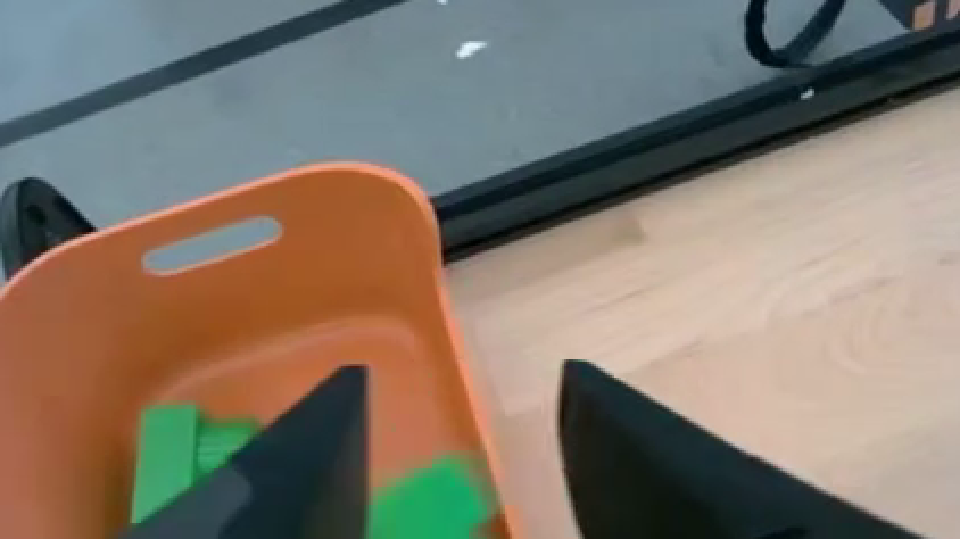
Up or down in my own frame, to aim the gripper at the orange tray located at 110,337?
down
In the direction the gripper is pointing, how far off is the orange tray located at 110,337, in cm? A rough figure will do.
13 centimeters
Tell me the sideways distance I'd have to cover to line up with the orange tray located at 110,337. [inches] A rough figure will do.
4 inches to the left
